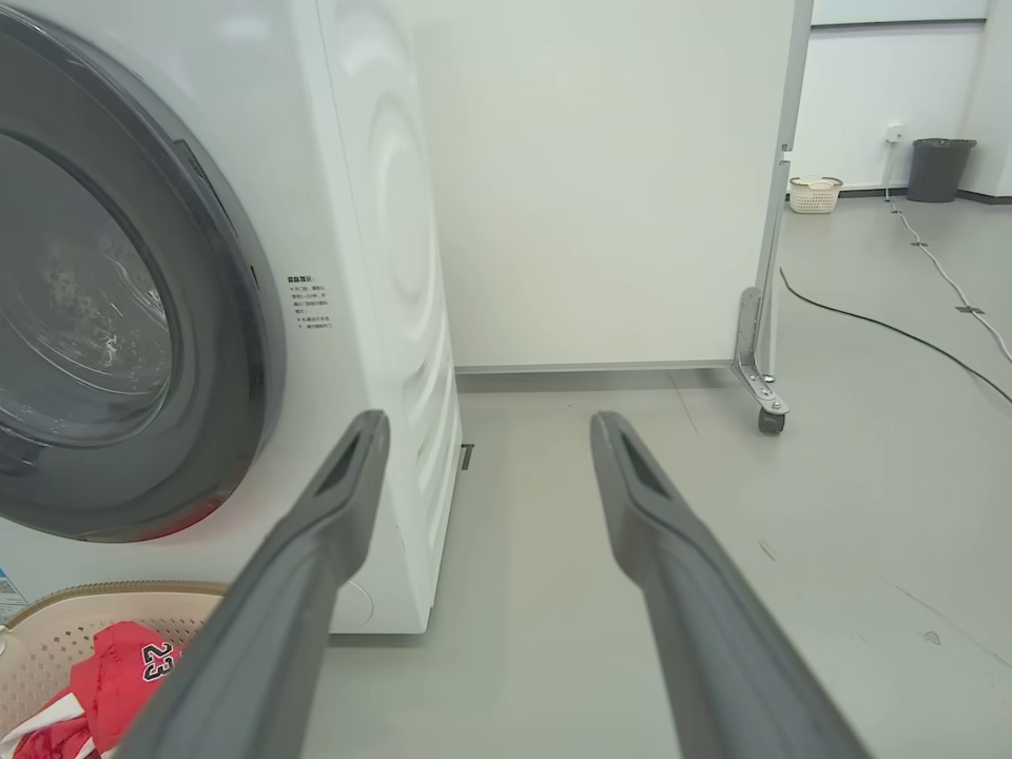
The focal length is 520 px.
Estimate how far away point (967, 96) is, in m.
2.363
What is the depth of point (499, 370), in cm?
114.8
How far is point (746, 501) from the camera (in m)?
0.824
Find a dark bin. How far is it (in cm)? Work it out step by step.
Position in the image: (938, 170)
Endpoints: (910, 166), (962, 173)
Size in the image = √((962 - 910)² + (173 - 166)²) = 52 px
Physical size ≈ 24.4 cm
Distance from the camera = focal length × physical size / size in the image = 520 × 24.4 / 52 = 244.0 cm
